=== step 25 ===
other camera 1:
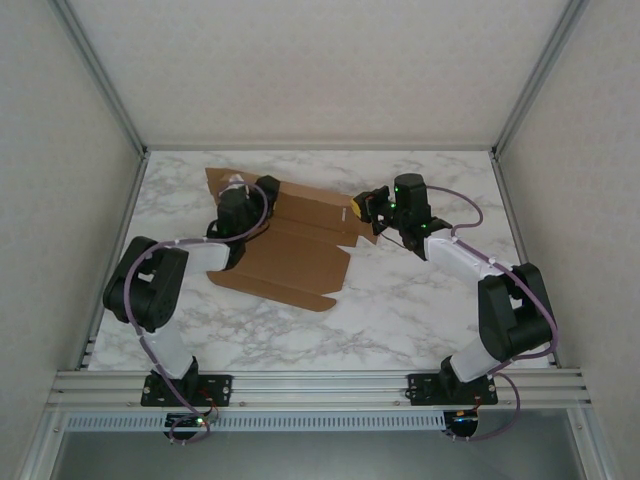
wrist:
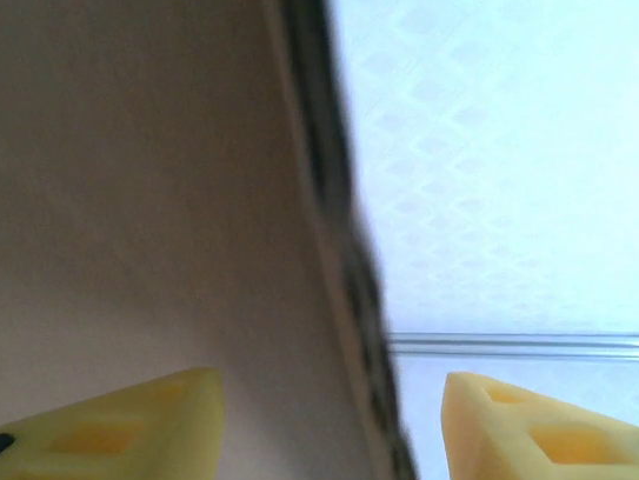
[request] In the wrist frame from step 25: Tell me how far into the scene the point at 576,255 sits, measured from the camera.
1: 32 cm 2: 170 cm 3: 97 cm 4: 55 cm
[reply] 4
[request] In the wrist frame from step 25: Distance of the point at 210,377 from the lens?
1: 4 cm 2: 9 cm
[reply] 2
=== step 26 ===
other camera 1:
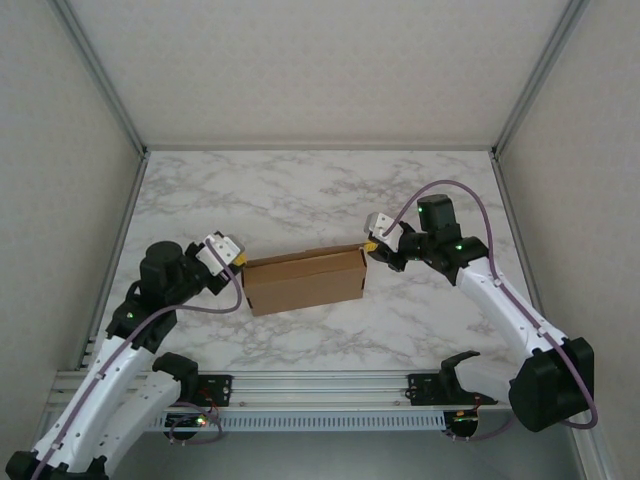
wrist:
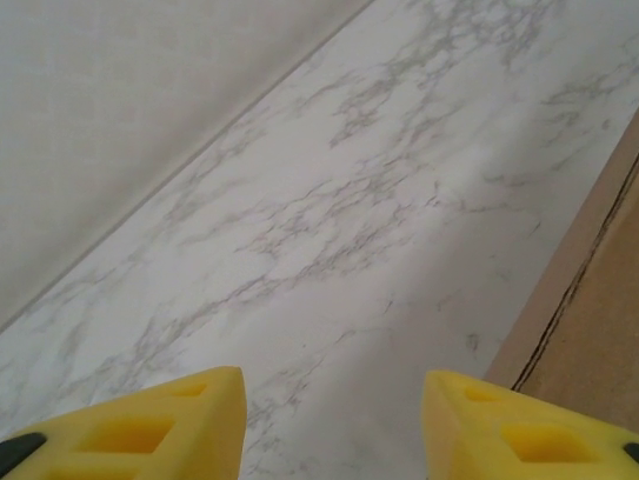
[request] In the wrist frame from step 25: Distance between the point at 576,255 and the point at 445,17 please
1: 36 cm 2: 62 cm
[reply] 1
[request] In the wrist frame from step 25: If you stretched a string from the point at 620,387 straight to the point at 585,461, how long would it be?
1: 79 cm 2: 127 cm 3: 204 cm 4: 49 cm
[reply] 1
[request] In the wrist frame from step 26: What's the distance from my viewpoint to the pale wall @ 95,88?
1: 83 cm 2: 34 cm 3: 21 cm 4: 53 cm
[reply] 4
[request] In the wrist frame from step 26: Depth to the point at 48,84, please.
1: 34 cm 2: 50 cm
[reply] 2
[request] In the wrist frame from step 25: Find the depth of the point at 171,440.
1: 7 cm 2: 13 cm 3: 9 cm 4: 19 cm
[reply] 1
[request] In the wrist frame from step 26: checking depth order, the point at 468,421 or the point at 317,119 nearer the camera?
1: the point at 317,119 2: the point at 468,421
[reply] 2
